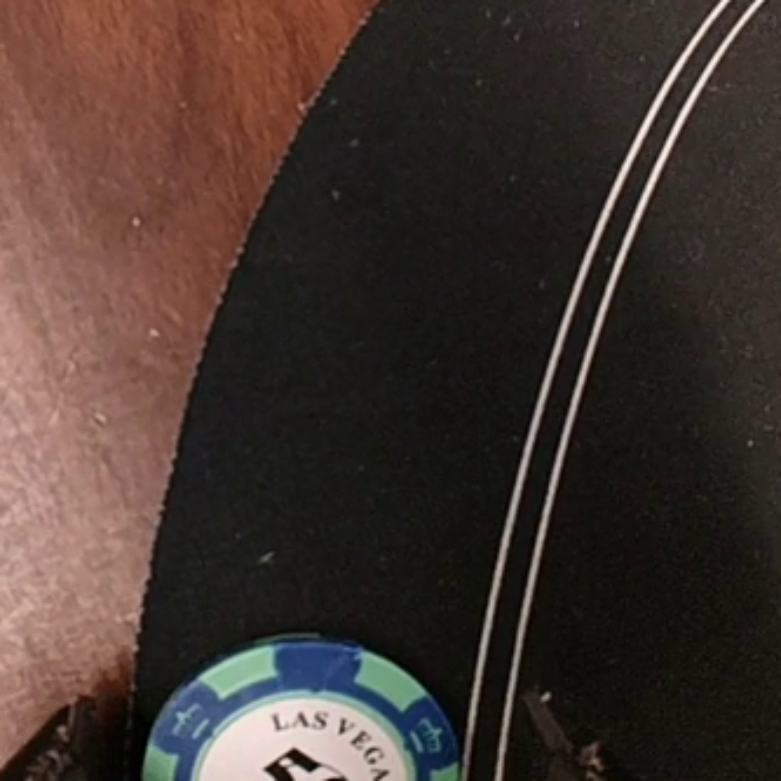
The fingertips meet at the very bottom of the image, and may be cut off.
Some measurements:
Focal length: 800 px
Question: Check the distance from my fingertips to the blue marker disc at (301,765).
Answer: 0.4 inches

